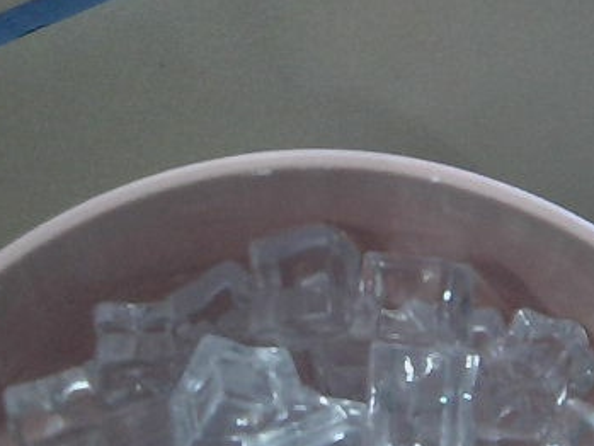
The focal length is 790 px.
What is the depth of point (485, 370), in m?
0.18
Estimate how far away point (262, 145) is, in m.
0.25
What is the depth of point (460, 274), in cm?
18.3
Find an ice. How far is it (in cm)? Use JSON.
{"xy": [422, 387], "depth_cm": 18.0}
